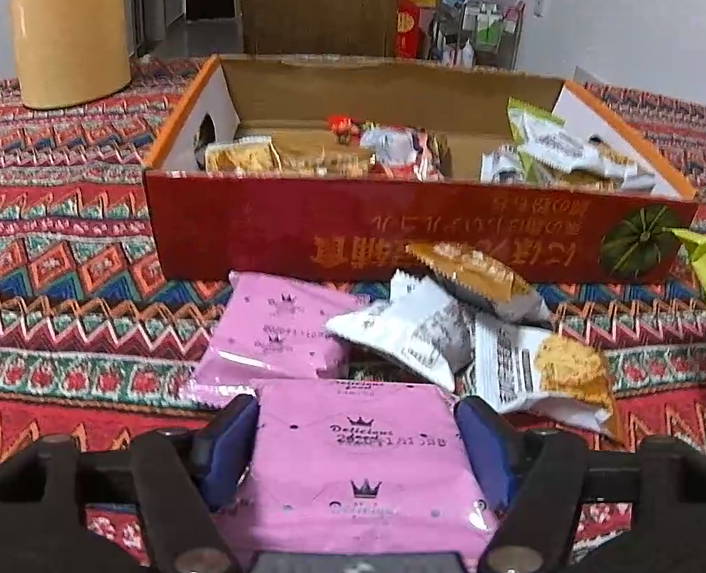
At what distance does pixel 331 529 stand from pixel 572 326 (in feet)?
0.746

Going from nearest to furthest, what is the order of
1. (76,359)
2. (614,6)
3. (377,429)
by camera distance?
(377,429) → (76,359) → (614,6)

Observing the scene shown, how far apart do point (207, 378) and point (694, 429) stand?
0.241m

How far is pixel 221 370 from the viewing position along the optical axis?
8.76 inches

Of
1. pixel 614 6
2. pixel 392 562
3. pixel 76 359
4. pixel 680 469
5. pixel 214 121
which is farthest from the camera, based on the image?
pixel 614 6

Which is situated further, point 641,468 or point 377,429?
point 377,429

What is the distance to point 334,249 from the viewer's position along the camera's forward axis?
28.5 centimetres

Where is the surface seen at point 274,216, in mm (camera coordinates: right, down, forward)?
(-40, -36, 268)

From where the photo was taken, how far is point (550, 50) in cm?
166.2

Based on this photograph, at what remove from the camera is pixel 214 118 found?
1.288 feet

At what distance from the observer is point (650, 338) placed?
282 millimetres

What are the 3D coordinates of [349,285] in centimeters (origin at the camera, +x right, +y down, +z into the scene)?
(-0.2, -0.1, 30.1)

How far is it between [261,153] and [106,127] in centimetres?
25.1

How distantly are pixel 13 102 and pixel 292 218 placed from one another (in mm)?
509

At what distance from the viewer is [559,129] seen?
377 mm

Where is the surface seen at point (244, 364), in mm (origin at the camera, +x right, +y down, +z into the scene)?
(-46, 33, 222)

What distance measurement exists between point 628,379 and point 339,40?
1079 mm

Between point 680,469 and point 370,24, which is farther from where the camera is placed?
point 370,24

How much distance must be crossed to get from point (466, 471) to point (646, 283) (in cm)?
26.6

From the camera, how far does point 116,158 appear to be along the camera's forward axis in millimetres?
412

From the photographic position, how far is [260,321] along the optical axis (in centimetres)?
24.4

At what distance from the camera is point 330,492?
112mm

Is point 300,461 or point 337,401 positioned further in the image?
point 337,401
